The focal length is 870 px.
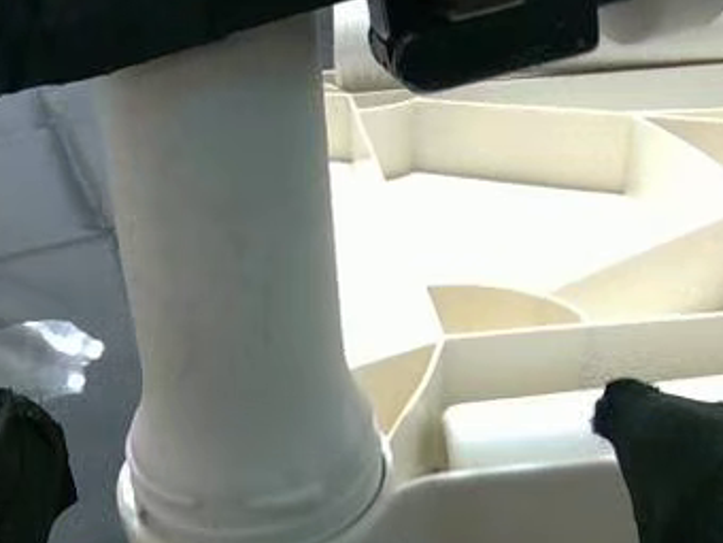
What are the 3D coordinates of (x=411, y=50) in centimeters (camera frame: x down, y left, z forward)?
(-2.8, -0.6, 11.7)

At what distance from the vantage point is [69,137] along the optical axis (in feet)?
1.678

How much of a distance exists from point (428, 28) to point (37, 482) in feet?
0.240

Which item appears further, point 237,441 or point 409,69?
point 237,441

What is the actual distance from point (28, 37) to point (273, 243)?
48 millimetres

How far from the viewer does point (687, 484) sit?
0.285 ft

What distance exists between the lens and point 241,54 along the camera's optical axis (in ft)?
0.394

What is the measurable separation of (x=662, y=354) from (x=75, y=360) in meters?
0.187

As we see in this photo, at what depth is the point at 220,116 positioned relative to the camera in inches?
4.86

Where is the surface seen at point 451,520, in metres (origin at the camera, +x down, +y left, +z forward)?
(0.051, -0.018, 0.173)

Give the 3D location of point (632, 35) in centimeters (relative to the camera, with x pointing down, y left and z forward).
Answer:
(-3.2, -3.7, 12.7)

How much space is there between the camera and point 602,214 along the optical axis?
1.028 feet

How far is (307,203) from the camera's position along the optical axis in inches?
5.43

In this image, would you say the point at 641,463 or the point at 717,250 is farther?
the point at 717,250

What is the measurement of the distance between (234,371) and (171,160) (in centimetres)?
3.8

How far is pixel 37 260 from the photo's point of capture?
36.0 centimetres

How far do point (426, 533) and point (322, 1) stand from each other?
4.28 inches

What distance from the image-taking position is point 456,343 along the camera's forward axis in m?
0.193

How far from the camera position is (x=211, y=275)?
0.136 meters

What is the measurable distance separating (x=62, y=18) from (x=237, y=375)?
65 mm

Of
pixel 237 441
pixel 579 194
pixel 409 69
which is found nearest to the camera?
pixel 409 69

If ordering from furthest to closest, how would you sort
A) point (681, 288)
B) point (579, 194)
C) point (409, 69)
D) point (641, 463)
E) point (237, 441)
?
point (579, 194) → point (681, 288) → point (237, 441) → point (409, 69) → point (641, 463)
